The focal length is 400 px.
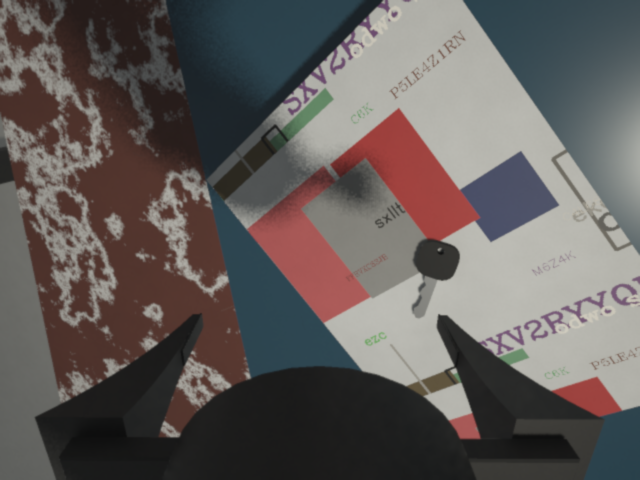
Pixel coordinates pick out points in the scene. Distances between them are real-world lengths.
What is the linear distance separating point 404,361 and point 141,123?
24.5cm

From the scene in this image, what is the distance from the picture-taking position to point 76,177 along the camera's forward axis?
1.075ft

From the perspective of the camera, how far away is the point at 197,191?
0.957ft

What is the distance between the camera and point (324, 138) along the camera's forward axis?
220mm

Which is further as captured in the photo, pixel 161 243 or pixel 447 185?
pixel 161 243

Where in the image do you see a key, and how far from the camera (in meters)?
(434, 269), 0.224 meters

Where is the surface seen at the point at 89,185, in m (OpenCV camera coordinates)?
(-0.188, -0.044, 0.326)

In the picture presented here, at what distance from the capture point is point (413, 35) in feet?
0.61

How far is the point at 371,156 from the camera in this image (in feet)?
0.71

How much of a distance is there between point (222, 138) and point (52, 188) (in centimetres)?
18.2

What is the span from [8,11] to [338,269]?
30.0cm

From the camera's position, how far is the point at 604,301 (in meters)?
0.20

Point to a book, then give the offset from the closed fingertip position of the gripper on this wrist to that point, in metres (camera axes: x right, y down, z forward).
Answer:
(453, 176), offset (0.068, -0.061, 0.062)

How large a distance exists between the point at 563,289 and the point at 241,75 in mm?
219

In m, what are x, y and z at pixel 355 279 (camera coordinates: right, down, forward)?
(0.022, 0.025, 0.248)

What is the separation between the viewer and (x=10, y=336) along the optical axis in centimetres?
226.8

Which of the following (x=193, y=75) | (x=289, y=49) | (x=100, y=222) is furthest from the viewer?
(x=100, y=222)

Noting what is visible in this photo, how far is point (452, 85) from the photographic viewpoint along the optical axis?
0.621ft
